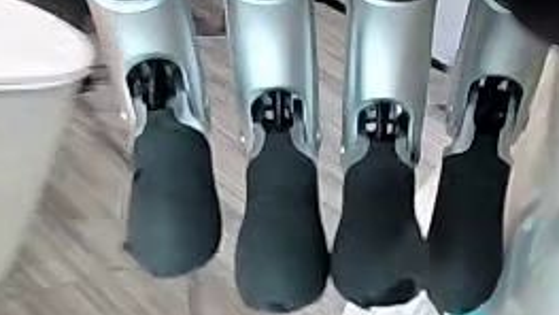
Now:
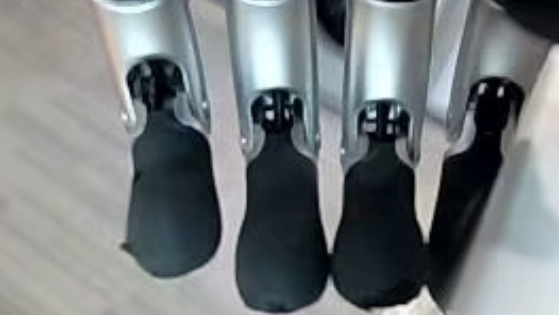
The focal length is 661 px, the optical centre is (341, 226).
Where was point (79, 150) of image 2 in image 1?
hidden
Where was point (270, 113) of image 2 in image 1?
on the gripper
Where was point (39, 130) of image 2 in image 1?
hidden
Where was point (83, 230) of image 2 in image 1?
hidden
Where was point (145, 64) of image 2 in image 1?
on the gripper
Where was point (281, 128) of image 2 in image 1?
on the gripper
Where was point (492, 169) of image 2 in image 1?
on the gripper
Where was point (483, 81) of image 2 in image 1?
on the gripper
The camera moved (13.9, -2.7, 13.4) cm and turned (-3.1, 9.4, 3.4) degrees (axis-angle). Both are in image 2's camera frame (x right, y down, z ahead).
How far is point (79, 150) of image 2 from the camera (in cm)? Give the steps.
Same point in image 1: hidden, so can't triangulate
Depth: about 129.3 cm
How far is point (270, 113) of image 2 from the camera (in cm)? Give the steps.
Same point in image 1: it moves with the camera, so can't triangulate
Depth: about 12.3 cm
